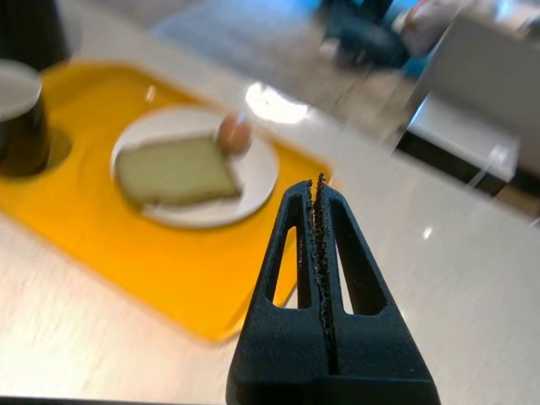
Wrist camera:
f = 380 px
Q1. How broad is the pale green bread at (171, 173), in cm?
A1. I'd put it at 13.0 centimeters.

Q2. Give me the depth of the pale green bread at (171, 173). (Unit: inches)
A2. It's roughly 17.7 inches from the lens.

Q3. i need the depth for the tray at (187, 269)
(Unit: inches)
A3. Close to 16.2 inches.

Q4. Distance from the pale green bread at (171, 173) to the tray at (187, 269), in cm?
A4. Roughly 11.8 centimeters.

